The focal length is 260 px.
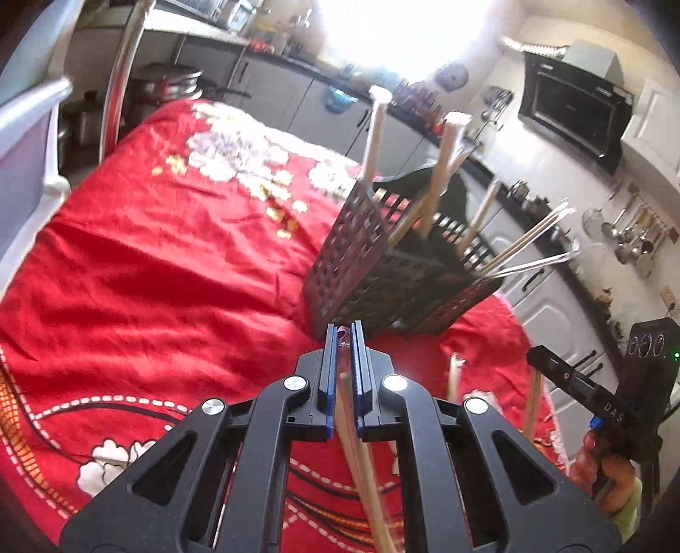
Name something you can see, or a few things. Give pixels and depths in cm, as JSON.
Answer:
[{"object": "dark lattice utensil basket", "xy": [361, 272], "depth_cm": 17.6}, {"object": "red floral tablecloth", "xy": [149, 277], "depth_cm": 16.4}]

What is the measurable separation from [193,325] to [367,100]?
154.6 cm

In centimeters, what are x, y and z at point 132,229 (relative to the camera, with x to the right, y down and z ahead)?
(-18.4, -3.8, 17.8)

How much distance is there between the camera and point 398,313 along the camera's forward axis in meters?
0.229

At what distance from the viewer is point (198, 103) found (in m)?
0.383

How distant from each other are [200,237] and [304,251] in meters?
0.112

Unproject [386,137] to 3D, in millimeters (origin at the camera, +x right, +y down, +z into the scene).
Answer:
(298, -849, 1489)

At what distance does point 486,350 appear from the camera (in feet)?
1.048

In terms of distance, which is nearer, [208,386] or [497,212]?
[208,386]

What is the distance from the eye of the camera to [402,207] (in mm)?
228

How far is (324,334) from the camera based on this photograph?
216mm

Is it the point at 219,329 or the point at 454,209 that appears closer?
the point at 219,329

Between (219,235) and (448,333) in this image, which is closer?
(219,235)

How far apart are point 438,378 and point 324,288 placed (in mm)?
159

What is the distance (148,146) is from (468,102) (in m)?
2.484

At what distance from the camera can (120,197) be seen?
0.194 meters

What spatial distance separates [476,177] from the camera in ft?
3.733

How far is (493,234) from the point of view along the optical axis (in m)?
1.030
